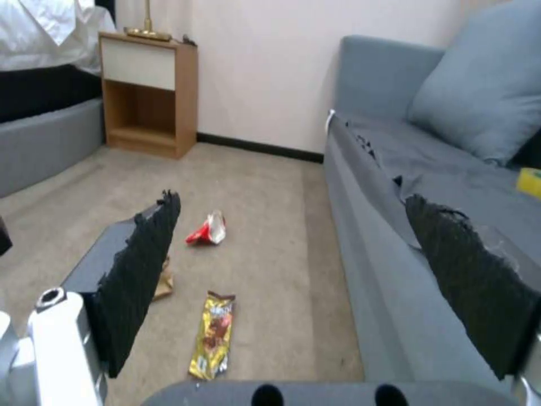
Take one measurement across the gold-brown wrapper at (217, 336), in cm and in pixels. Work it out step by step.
Actual span ≈ 7.6 cm
Endpoints: (198, 332), (230, 340)
Span in the image = sqrt((230 - 198)^2 + (340 - 332)^2) = 33 px
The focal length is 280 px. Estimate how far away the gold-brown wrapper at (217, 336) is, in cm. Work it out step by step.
Distance from the camera = focal length * actual span / span in the image = 280 * 7.6 / 33 = 64.5 cm
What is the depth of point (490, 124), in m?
0.89
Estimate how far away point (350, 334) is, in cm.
71.9
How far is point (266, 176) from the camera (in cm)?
146.6
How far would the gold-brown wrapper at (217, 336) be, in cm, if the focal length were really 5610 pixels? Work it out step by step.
Distance from the camera = focal length * actual span / span in the image = 5610 * 7.6 / 33 = 1292.0 cm
